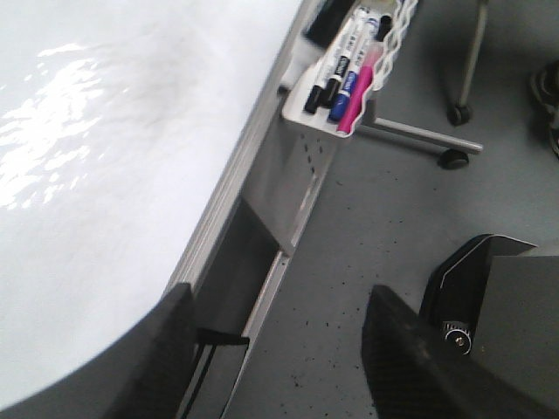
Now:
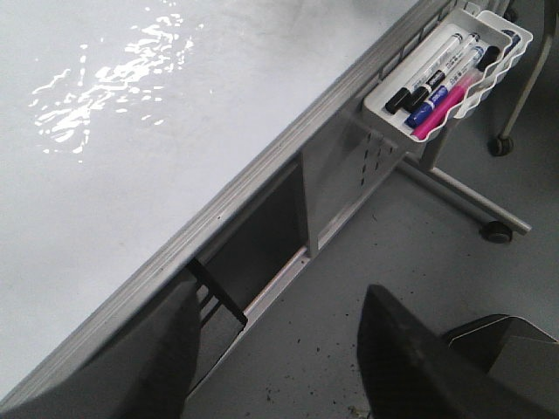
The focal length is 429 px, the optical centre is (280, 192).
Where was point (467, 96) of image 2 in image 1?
[377, 72]
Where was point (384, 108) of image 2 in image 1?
[304, 111]
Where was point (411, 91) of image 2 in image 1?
[323, 86]
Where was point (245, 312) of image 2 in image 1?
[245, 333]
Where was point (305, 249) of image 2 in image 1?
[281, 252]
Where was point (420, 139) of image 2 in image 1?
[347, 133]
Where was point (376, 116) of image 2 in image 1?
[298, 124]
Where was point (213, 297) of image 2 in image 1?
[206, 345]
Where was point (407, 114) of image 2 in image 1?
[327, 110]
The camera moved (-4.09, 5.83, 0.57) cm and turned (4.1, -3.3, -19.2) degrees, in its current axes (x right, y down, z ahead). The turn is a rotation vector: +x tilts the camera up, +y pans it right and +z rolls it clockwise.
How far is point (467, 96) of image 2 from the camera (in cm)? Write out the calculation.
Same point in image 1: (377, 72)
Lens distortion: small
Corrected for the turn = (377, 72) rotated by (-4.1, 3.3, 19.2) degrees = (431, 145)
Parallax in y = 145 - 96 = 49 px
Pixels from centre = 145 - 192 = -47 px
Depth = (focal length * move down - pixels from centre * move ahead) / parallax = (429 * 5.83 - (-47) * 0.57) / 49 = (2501.07 - (-26.79)) / 49 = 2527.86 / 49 = 51.6 cm
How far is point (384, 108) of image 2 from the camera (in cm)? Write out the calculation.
Same point in image 1: (304, 111)
Lens distortion: small
Corrected for the turn = (304, 111) rotated by (-4.1, 3.3, 19.2) degrees = (348, 158)
Parallax in y = 158 - 108 = 50 px
Pixels from centre = 158 - 192 = -34 px
Depth = (focal length * move down - pixels from centre * move ahead) / parallax = (429 * 5.83 - (-34) * 0.57) / 50 = (2501.07 - (-19.38)) / 50 = 2520.45 / 50 = 50.4 cm
